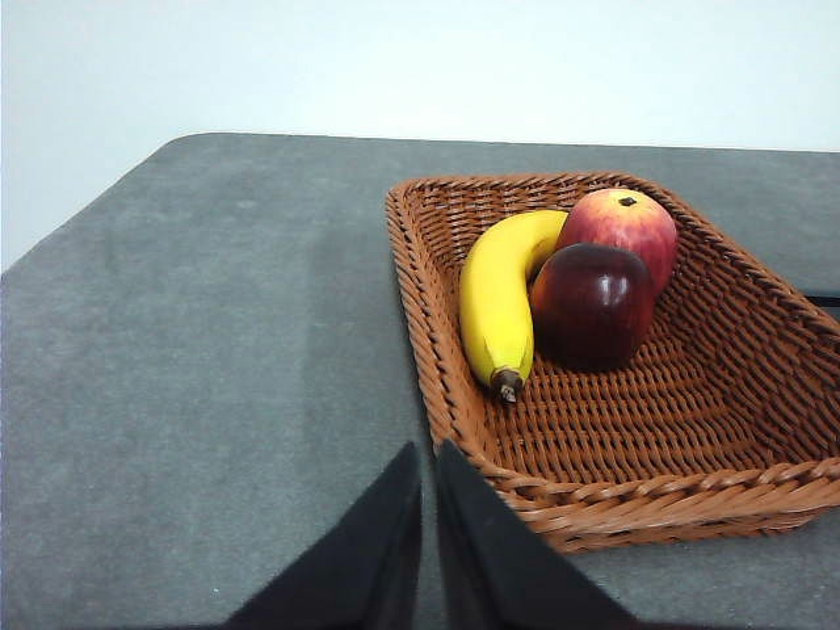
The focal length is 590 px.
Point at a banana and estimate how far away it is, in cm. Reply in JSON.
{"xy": [500, 302], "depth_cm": 32.0}
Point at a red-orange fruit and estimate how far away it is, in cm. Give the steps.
Pixel: (620, 222)
Edge pixels: (572, 207), (675, 260)
Size in pixels = sqrt((675 - 572)^2 + (260 - 207)^2) = 116 px
Actual size ≈ 6.8 cm
Distance = focal length * actual size / size in pixels = 590 * 6.8 / 116 = 34.6 cm
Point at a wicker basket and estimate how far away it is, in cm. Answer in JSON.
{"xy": [433, 343], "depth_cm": 26.7}
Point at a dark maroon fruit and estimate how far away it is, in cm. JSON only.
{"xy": [593, 302], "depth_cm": 30.5}
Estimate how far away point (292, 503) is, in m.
0.265
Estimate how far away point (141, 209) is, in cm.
54.0
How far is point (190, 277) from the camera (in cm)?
43.4
